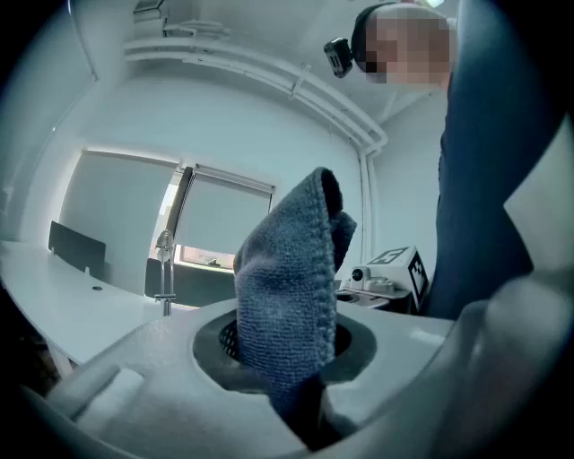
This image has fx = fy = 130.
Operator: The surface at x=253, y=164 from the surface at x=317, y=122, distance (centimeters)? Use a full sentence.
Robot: The surface at x=253, y=164 and the surface at x=317, y=122 are 109.9 centimeters apart.
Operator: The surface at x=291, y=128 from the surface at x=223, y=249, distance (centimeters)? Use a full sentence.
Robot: The surface at x=291, y=128 and the surface at x=223, y=249 are 133.6 centimeters apart.
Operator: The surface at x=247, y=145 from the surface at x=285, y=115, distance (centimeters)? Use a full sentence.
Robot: The surface at x=247, y=145 and the surface at x=285, y=115 are 66.6 centimeters apart.
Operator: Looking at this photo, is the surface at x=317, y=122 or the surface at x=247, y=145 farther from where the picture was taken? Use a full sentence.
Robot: As for the surface at x=317, y=122 and the surface at x=247, y=145, the farther away is the surface at x=317, y=122.
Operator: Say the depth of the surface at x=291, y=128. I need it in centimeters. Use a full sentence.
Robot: The image puts the surface at x=291, y=128 at a depth of 122.1 centimeters.
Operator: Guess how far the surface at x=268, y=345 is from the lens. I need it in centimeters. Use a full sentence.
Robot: From where the picture was taken, the surface at x=268, y=345 is about 6.0 centimeters away.
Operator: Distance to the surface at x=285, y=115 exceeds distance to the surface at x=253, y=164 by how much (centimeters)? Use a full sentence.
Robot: Taking the surface at x=253, y=164 as the reference, the surface at x=285, y=115 is farther away by 20.7 centimeters.
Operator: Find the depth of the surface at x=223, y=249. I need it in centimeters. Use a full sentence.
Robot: The camera is separated from the surface at x=223, y=249 by 97.8 centimeters.
